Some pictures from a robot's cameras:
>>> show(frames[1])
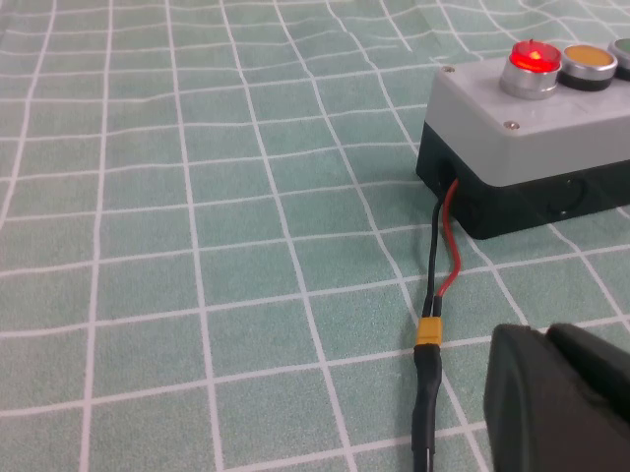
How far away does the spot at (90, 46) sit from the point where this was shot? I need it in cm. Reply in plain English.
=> Maybe 46.2 cm.
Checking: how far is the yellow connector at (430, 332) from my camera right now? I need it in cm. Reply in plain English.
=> 26.2 cm.
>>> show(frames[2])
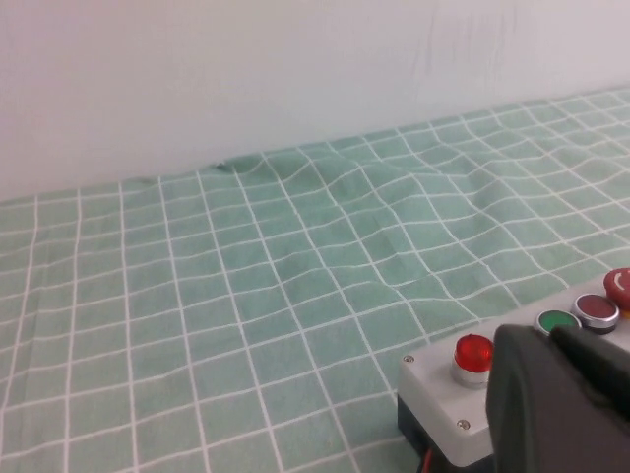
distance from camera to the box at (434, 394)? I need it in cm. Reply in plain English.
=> About 36.6 cm.
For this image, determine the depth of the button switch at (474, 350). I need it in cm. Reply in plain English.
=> Close to 36.7 cm.
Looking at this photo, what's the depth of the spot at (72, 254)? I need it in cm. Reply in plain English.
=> Its depth is about 63.0 cm.
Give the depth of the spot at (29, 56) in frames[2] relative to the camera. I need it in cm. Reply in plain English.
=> That's 64.1 cm.
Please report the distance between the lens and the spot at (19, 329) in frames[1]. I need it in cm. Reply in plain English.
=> The spot at (19, 329) in frames[1] sits about 26.4 cm away.
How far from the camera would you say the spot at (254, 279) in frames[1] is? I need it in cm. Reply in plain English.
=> 29.0 cm, roughly.
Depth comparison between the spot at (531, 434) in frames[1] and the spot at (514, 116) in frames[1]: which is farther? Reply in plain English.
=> Probably the spot at (514, 116) in frames[1].
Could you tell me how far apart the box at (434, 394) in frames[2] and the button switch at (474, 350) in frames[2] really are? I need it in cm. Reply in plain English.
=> Approximately 3.6 cm.
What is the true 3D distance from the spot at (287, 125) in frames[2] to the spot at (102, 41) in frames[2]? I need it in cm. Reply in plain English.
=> It's about 23.5 cm.
